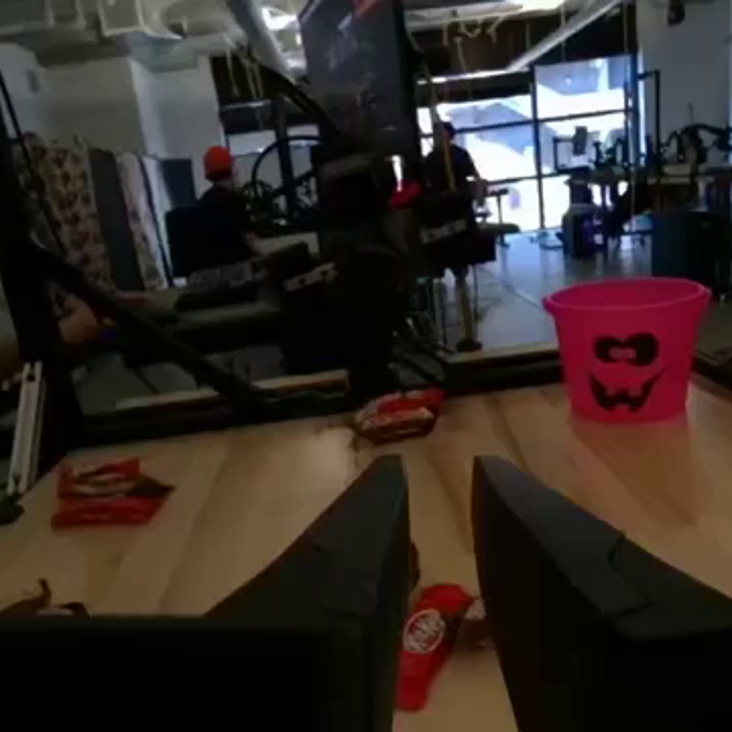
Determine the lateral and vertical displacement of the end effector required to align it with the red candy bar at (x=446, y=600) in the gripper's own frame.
2.6 centimetres to the right and 20.8 centimetres down.
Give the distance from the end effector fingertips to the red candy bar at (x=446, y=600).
Around 30.5 centimetres.
